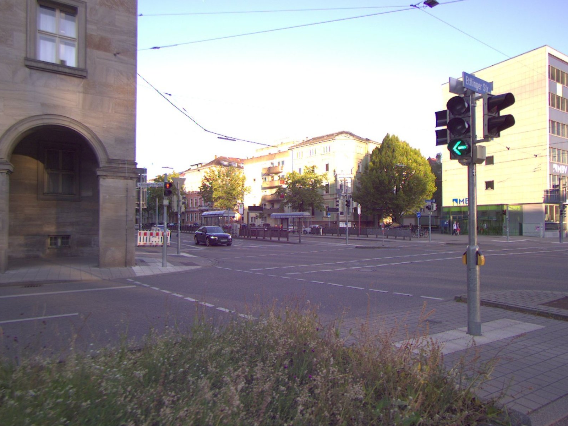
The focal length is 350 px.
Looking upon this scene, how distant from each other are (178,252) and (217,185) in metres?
57.3

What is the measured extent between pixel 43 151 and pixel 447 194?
53.3 metres

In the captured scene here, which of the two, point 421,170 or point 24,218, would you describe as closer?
point 24,218

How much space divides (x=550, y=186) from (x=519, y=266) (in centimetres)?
3207

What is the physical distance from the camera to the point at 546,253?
17.1m

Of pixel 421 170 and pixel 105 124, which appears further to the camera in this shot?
pixel 421 170

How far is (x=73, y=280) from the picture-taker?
998cm

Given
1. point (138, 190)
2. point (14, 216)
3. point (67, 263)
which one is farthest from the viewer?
point (138, 190)

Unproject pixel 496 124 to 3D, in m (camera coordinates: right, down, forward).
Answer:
(2.78, -1.11, 4.64)

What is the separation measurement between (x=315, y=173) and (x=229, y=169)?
25.6 m

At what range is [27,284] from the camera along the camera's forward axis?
9.49 meters

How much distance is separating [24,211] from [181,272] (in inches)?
306

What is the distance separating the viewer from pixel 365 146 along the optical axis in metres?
65.5

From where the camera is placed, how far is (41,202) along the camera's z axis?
14351 mm

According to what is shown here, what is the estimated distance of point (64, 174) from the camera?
15.0 meters

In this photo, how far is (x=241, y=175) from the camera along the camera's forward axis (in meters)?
78.8

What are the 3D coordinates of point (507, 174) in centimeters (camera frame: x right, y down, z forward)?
(2967, -496, 4719)

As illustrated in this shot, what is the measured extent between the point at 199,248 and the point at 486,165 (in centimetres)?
4407

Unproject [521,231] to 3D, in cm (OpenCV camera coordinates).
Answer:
(2973, 230, 4444)

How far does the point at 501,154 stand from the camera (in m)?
47.7

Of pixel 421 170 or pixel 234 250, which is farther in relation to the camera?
pixel 421 170

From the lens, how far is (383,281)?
9.54m

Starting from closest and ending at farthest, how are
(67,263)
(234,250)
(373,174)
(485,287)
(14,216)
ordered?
1. (485,287)
2. (67,263)
3. (14,216)
4. (234,250)
5. (373,174)
